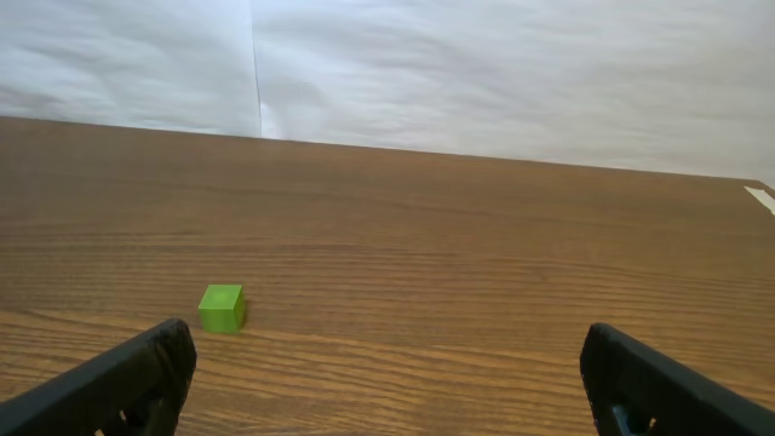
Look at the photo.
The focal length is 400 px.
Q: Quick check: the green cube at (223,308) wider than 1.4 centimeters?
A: Yes
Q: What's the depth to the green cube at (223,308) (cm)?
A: 29.9
